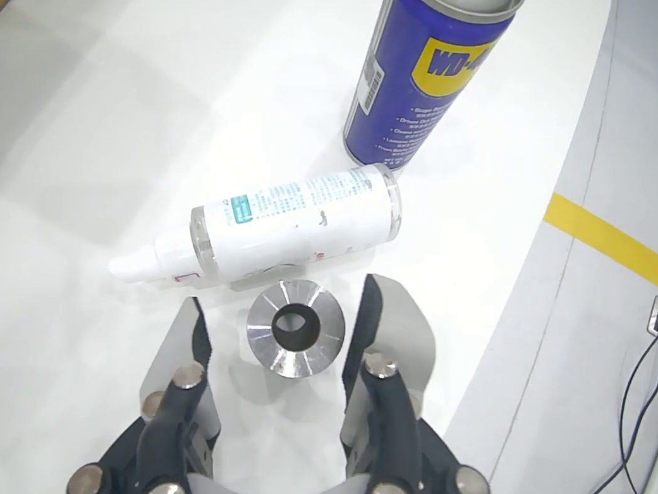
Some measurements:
What's the physical length of the white bottle? Measure in centimetres.
=> About 13.7 centimeters.
Please determine how far apart the white bottle at (288, 223) and the blue spray can at (435, 64) are. Measure in centimetres.
=> About 7.8 centimeters.
For a 8 centimeters opening, is the white bottle narrow enough?
=> Yes.
How far is the blue spray can from me, looking through this camera? Measure in centimetres.
=> About 10.0 centimeters.
